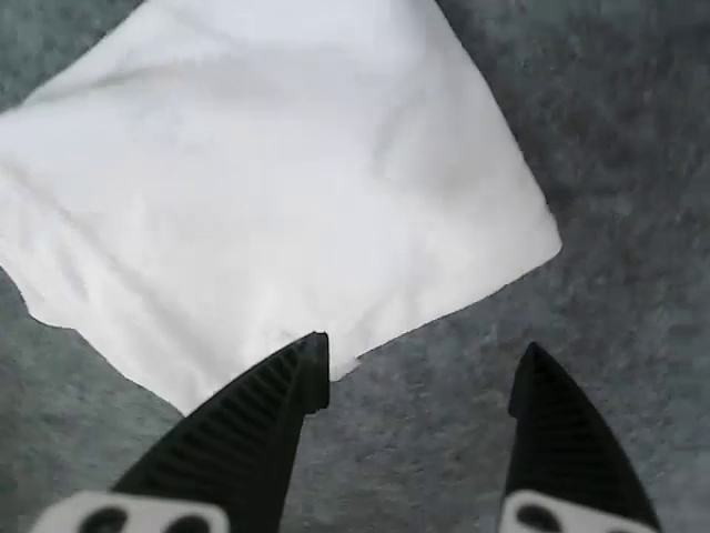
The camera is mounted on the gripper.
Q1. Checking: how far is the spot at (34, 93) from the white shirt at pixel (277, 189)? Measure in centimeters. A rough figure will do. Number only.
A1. 9

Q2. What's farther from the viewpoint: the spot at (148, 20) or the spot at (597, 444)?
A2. spot at (148, 20)

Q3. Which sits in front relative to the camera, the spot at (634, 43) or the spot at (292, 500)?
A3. spot at (634, 43)

